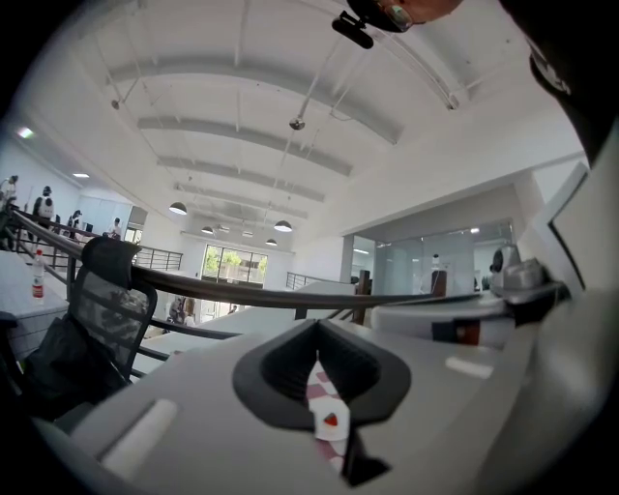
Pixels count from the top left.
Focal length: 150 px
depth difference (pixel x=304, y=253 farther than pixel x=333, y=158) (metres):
2.46
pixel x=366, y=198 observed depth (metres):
2.81
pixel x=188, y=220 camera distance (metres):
4.88
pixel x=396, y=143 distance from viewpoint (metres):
2.11
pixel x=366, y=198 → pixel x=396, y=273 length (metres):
2.59
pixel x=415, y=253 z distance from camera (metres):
3.57
